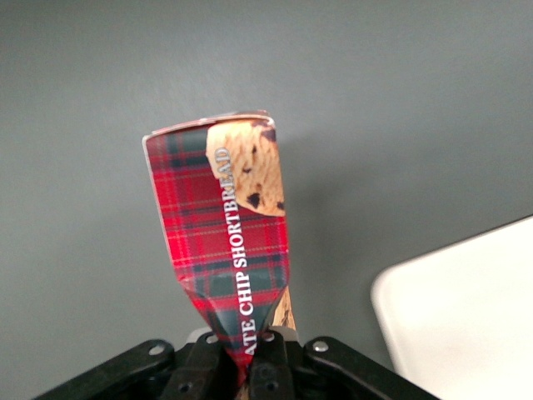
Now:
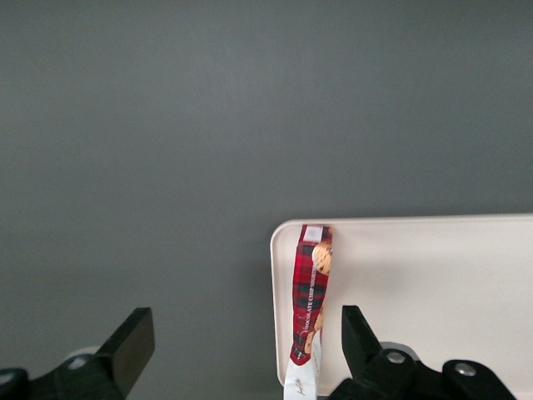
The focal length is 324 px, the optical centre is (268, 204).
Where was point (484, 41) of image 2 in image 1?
out of view
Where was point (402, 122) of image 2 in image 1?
[498, 122]
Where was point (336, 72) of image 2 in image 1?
[406, 93]
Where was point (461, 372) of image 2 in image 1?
on the gripper
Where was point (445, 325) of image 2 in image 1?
out of view
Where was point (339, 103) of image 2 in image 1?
[420, 127]
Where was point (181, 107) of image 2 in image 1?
hidden
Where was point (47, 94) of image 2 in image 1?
[74, 241]
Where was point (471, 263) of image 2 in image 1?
out of view
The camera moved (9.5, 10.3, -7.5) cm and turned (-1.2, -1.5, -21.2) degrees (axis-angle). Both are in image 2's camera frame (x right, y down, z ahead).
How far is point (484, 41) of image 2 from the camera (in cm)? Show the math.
In image 1: out of view, so can't triangulate
Depth by eye ≈ 37.0 cm
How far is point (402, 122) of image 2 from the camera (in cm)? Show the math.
In image 1: (498, 122)
Lens distortion: small
Without the rotation = (498, 122) rotated by (1.2, 1.5, 21.2) degrees = (527, 206)
Parallax in x = 527 − 402 = 125 px
Pixels from centre = 527 − 268 = 259 px
Depth = (focal length × move right − pixels from centre × move ahead) / parallax = (324 × 9.5 − 259 × (-7.5)) / 125 = (3078 − (-1942.5)) / 125 = 5020.5 / 125 = 40.2 cm
